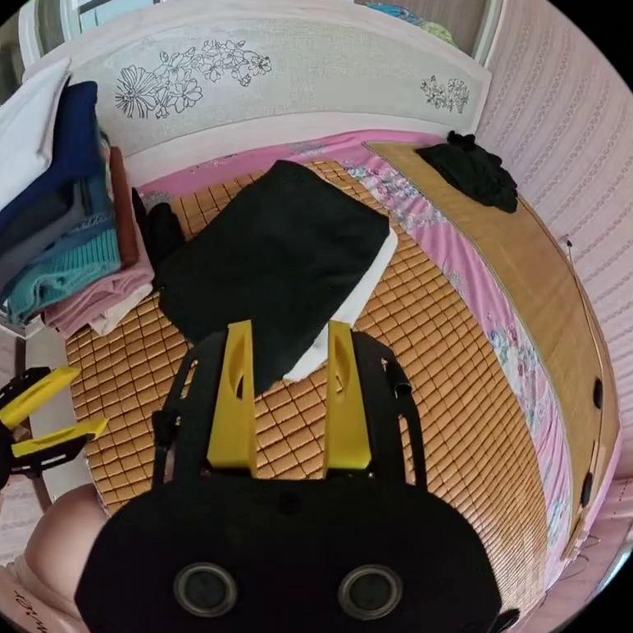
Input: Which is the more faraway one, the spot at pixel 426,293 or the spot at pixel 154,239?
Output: The spot at pixel 426,293 is farther.
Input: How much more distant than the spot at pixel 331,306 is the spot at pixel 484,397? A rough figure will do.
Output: Looks like 11 cm.
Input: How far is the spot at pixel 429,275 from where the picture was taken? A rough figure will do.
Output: The depth is 54 cm.
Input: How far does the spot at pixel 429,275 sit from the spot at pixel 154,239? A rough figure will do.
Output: Roughly 64 cm.
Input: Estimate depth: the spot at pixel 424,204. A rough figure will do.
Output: 68 cm.
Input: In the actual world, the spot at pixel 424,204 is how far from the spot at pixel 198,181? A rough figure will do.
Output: Roughly 72 cm.
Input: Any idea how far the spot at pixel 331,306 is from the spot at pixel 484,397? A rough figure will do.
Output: Just about 44 cm.
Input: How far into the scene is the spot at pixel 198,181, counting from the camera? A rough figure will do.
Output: That's 56 cm.
